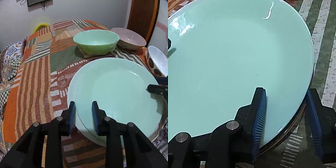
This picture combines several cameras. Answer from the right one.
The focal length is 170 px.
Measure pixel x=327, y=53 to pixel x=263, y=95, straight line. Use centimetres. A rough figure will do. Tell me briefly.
Close to 9 centimetres.

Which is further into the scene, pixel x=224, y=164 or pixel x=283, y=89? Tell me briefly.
Pixel x=283, y=89.

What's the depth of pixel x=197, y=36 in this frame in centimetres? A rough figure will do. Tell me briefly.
Around 19 centimetres.

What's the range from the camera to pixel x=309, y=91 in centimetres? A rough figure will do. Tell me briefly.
Roughly 11 centimetres.

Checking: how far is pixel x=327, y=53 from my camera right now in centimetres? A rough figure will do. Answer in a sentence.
It's roughly 15 centimetres from the lens.

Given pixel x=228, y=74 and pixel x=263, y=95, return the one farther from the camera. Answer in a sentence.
Pixel x=228, y=74 is more distant.

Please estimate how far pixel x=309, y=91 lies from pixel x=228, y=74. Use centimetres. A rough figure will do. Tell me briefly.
approx 8 centimetres

